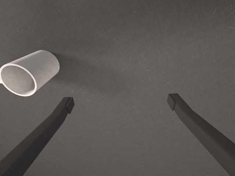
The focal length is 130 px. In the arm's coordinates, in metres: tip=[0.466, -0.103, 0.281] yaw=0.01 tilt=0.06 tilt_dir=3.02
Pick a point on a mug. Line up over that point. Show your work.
Mug: pixel (35, 66)
Spot straight below the gripper: (123, 51)
Gap right in the image ~ -0.164 m
Gap up in the image ~ -0.005 m
Image right, in the arm's axes = (cos(yaw), sin(yaw)) = (cos(0.01), sin(0.01)) = (1.000, 0.010)
Image up, in the arm's axes = (-sin(yaw), cos(yaw)) = (-0.010, 1.000)
Move = gap right * image right + gap up * image up = -0.164 * (1.000, 0.010) + (-0.005) * (-0.010, 1.000) = (-0.164, -0.007) m
Target = tip + move = (0.466, -0.103) + (-0.164, -0.007) = (0.302, -0.110) m
Length of the move = sqrt((-0.164)**2 + (-0.007)**2) = 0.164 m
Lined up before the move (within 0.02 m)? 0.164 >= 0.02, so no
